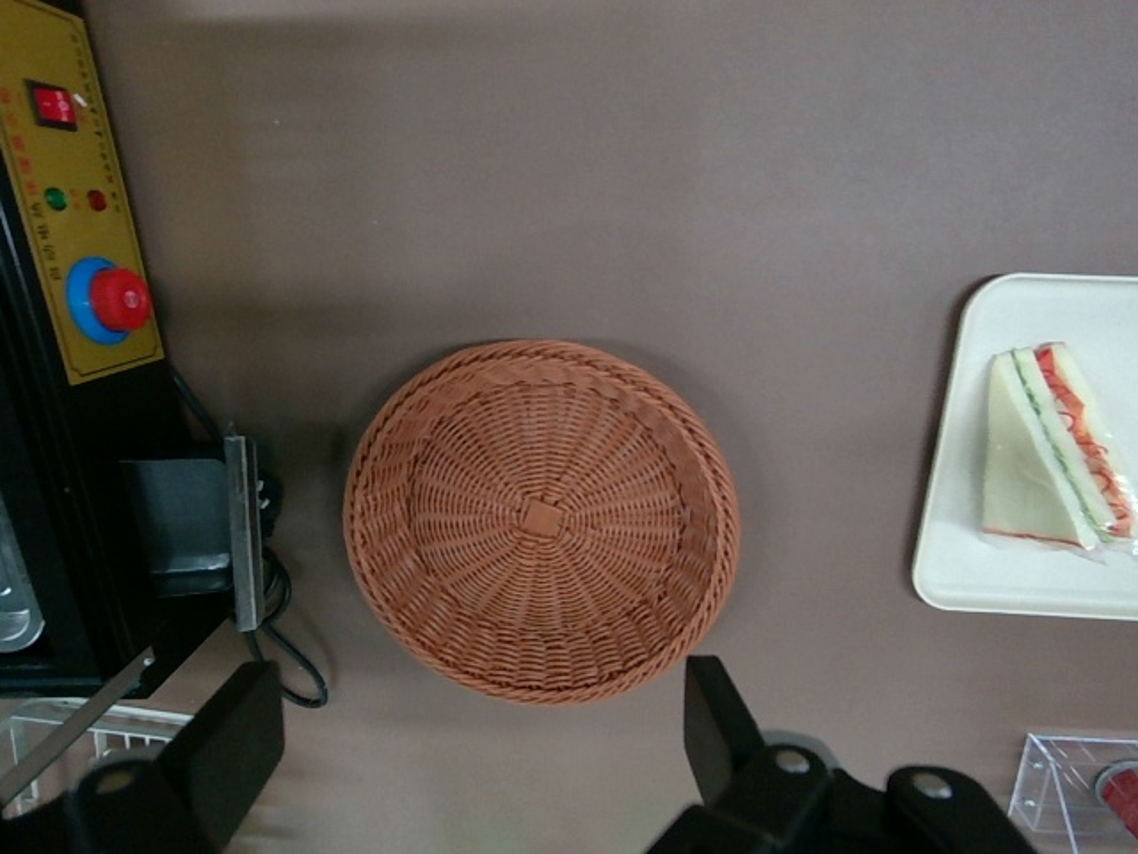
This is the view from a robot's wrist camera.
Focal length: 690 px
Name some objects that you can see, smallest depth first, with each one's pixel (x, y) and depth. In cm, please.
1. black machine: [89, 392]; 45.5 cm
2. wrapped sandwich: [1053, 474]; 47.8 cm
3. round wicker basket: [532, 520]; 54.9 cm
4. white rectangular tray: [955, 568]; 54.9 cm
5. clear plastic box: [1055, 805]; 61.2 cm

